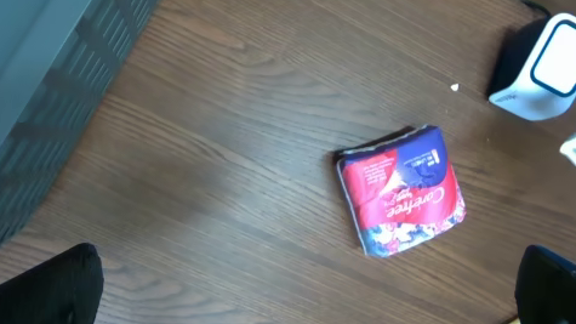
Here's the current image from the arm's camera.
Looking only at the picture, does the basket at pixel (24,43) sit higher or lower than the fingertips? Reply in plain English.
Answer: In the picture, the basket at pixel (24,43) appears higher than the fingertips.
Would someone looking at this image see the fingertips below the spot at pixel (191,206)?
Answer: yes
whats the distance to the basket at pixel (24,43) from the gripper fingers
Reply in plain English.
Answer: approx 22.6 centimeters
